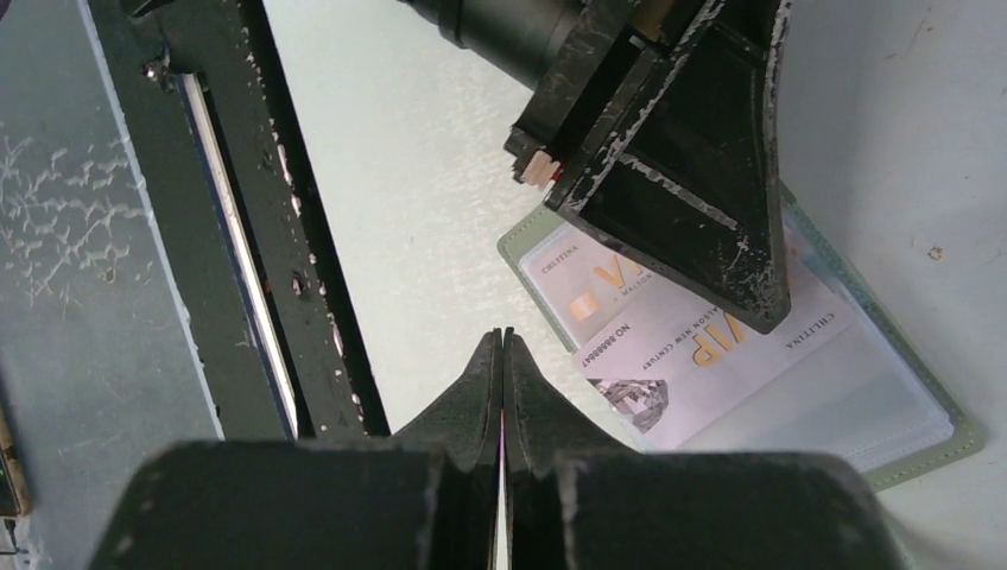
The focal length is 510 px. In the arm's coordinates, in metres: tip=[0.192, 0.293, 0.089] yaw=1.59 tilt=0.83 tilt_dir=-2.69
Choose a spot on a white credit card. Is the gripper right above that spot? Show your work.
White credit card: pixel (672, 361)
Spot straight below the gripper: (574, 301)
Gap right in the picture ≈ 0.042 m
Gap up in the picture ≈ -0.019 m
Picture right, in the arm's axes = (cos(yaw), sin(yaw)) = (cos(1.59), sin(1.59)) = (-0.019, 1.000)
Picture up, in the arm's axes = (-sin(yaw), cos(yaw)) = (-1.000, -0.019)
Move = gap right × picture right + gap up × picture up = 0.042 × (-0.019, 1.000) + (-0.019) × (-1.000, -0.019) = (0.018, 0.042) m
New position = tip + move = (0.192, 0.293) + (0.018, 0.042) = (0.210, 0.335) m
Length of the move = √(0.018² + 0.042²) = 0.046 m
Lined up (within 0.02 m)? 0.046 ≥ 0.02, so no
